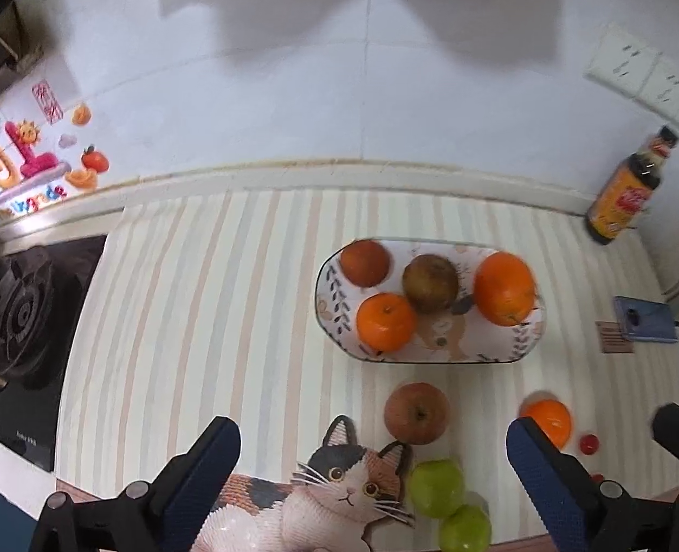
> Give the depth of the tiny red fruit at pixel <590, 443> relative to the camera.
[1] 14.0 centimetres
[2] 7.2 centimetres
[3] 3.7 centimetres
[4] 27.0 centimetres
4
> Which one is less deep in the scene, the sauce bottle at pixel <624, 198> or the surface at <475, 450>?
[1] the sauce bottle at pixel <624, 198>
[2] the surface at <475, 450>
2
> Does the large orange at pixel <505, 296> fall at a range of less than 40 centimetres from the camera?
[1] Yes
[2] No
1
> Check whether the distance from the camera to the red apple at pixel <416, 412> exceeds 40 centimetres.
[1] Yes
[2] No
2
> What's the range from the camera to the phone at pixel <646, 320>?
[1] 35.8 centimetres
[2] 23.3 centimetres
1
> I need to know if the oval patterned plate at pixel <528, 346> is closer than 56 centimetres to the camera.
[1] No
[2] Yes
2
> Along the viewing direction, how far away is the surface at <323, 274>?
[1] 21.9 centimetres
[2] 69.2 centimetres
[3] 38.9 centimetres
[4] 123.2 centimetres
3
